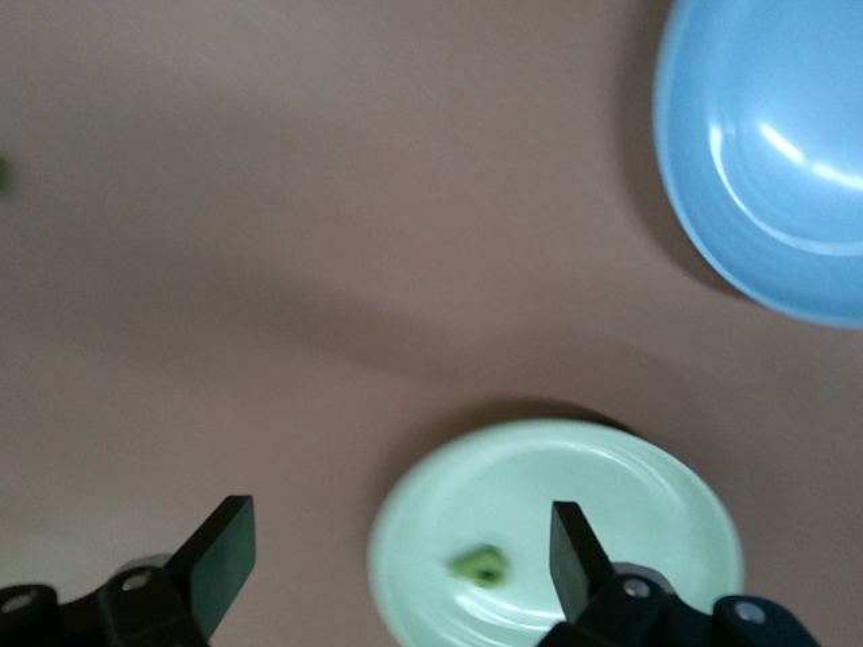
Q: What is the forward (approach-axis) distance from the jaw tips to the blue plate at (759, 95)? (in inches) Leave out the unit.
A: 2.7
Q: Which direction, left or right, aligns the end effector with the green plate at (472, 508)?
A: right
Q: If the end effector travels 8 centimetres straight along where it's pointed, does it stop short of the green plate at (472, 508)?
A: Yes
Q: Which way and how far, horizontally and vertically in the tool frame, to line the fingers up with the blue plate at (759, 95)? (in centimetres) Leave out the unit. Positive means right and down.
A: (+14.7, -15.6)
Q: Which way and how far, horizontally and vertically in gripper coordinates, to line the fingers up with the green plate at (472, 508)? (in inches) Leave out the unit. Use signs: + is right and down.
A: (+1.2, +1.9)
